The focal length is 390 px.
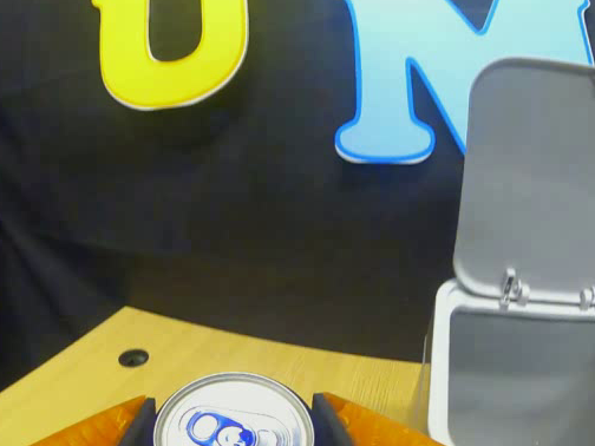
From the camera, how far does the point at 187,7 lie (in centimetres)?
42.5

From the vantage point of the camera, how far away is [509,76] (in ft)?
0.63

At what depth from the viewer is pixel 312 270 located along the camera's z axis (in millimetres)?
521

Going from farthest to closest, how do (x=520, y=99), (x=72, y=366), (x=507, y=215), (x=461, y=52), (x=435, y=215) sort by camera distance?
(x=72, y=366), (x=435, y=215), (x=461, y=52), (x=507, y=215), (x=520, y=99)

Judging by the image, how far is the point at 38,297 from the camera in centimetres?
62.8

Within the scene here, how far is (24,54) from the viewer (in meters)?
0.52

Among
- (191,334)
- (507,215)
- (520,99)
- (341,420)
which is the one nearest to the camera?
(341,420)

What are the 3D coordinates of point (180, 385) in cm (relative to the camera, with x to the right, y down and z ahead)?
(-16.6, 27.3, 48.7)

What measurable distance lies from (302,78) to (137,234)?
39.2 centimetres

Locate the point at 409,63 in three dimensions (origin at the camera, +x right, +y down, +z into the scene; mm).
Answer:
(135, -206, 382)

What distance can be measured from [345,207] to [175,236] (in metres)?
0.28

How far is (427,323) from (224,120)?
0.42 m

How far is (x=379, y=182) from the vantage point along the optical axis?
0.45 meters

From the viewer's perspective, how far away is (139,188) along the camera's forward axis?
0.55m

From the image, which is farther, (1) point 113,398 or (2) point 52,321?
(2) point 52,321

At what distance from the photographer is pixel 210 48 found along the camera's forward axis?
0.43 meters

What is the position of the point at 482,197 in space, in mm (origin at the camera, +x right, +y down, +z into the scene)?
(130, -21, 239)

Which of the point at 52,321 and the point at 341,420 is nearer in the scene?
the point at 341,420

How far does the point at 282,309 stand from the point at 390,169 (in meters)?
0.29

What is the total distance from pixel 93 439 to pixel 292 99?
0.44m

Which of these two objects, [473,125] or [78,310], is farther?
[78,310]

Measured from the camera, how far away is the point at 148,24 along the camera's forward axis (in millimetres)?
444

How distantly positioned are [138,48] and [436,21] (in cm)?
40.0
